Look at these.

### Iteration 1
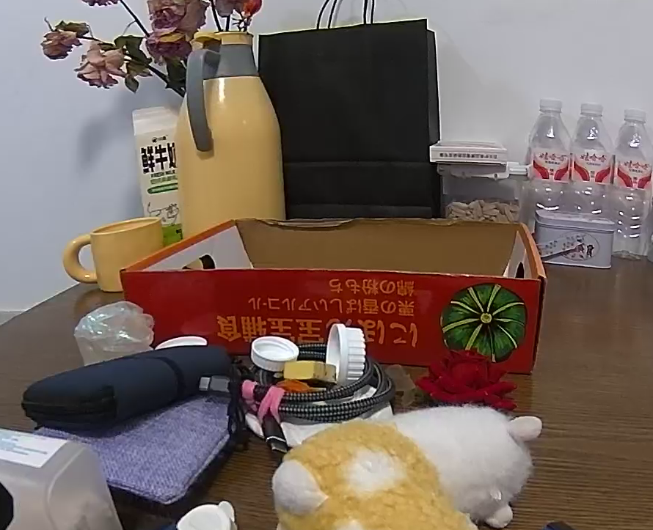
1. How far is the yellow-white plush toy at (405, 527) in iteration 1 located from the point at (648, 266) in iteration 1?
68.2 cm
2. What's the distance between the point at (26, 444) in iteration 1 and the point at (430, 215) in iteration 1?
61.9 cm

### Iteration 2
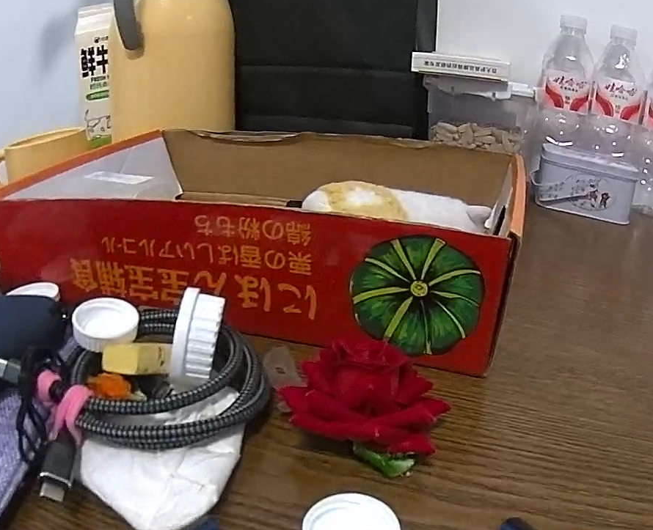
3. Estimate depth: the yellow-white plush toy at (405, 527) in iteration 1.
15.2 cm

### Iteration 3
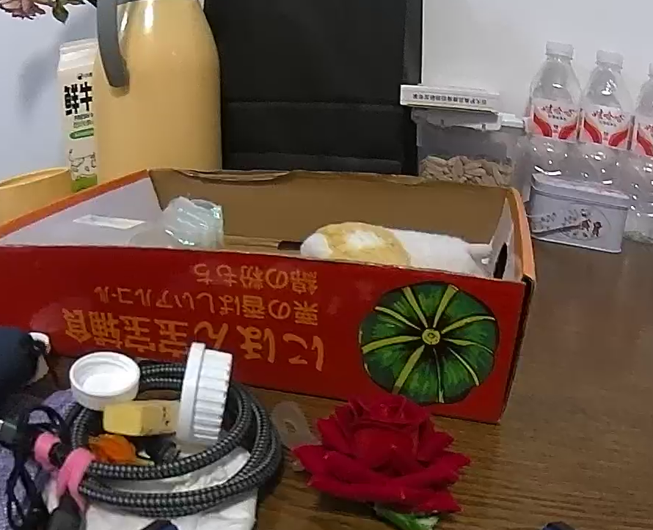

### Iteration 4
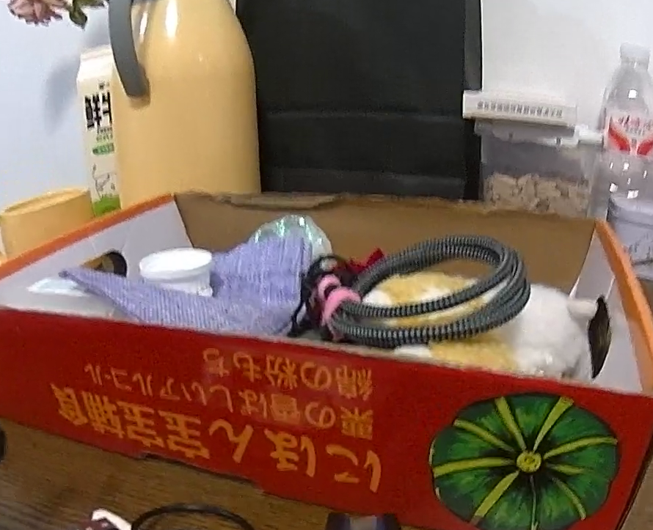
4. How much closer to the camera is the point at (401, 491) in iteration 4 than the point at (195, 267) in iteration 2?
10.1 cm
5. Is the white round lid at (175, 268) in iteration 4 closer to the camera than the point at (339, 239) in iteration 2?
Nope

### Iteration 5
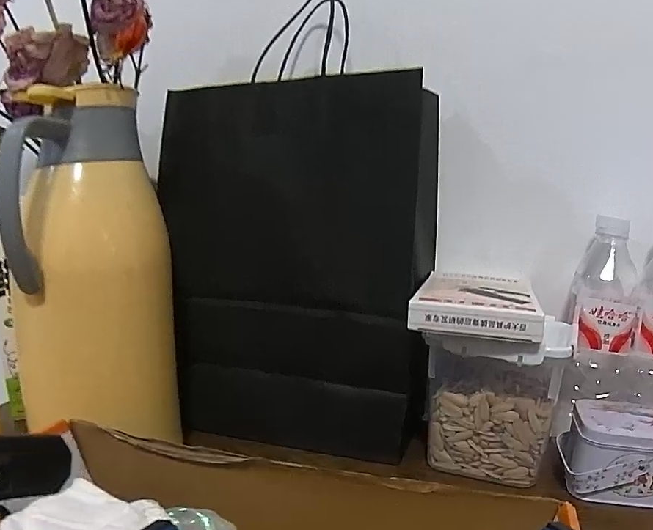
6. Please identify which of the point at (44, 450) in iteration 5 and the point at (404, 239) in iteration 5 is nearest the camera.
The point at (44, 450) in iteration 5
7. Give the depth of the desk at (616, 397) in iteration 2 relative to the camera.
23.4 cm

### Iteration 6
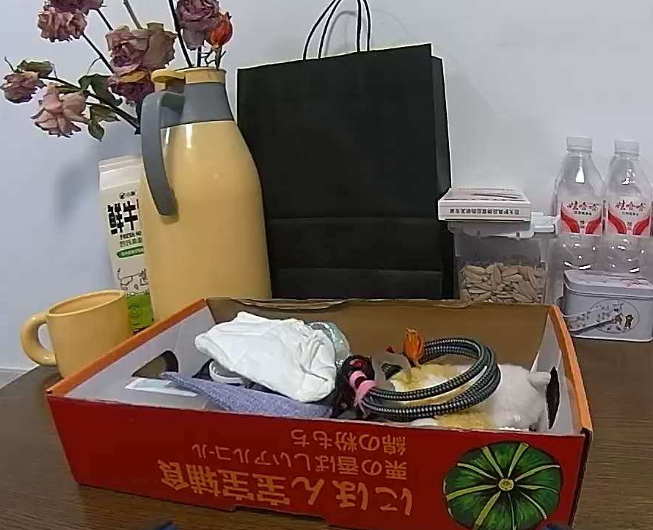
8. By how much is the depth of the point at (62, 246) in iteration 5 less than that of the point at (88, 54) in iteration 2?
25.7 cm
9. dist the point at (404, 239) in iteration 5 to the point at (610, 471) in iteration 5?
24.4 cm
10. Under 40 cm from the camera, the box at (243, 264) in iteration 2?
Yep
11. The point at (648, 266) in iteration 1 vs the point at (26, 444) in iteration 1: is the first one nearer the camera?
Nope
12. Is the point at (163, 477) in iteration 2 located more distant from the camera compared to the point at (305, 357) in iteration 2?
Nope
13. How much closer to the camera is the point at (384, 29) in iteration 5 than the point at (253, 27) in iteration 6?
22.3 cm
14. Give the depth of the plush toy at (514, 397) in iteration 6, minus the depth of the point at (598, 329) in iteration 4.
9.2 cm
